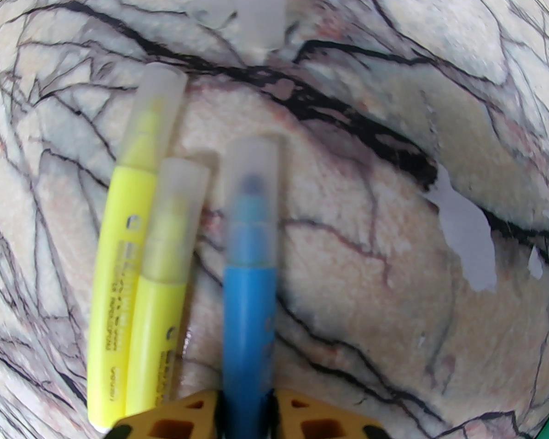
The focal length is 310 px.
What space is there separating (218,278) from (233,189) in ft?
0.092

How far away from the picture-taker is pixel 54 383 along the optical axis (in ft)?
0.304

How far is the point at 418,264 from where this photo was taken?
94 millimetres

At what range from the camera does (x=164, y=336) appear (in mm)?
82

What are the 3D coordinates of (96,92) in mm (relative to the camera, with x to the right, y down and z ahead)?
(-68, -51, 98)

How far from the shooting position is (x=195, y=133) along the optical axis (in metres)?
0.096

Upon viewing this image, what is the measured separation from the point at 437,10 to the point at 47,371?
237 millimetres

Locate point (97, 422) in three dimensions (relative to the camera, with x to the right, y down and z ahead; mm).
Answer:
(-61, 73, 77)

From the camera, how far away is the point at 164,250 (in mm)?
83

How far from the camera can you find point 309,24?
0.321 feet

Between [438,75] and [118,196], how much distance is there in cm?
12.2

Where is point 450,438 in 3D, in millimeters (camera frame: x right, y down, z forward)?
(82, 96, 90)

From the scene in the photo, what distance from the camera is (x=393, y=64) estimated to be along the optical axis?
0.317 feet

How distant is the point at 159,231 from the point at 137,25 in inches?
3.51

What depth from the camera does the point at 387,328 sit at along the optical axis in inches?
3.66

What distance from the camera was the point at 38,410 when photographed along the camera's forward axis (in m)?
0.092

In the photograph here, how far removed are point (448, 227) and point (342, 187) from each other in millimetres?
41

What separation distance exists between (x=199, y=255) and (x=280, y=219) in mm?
27
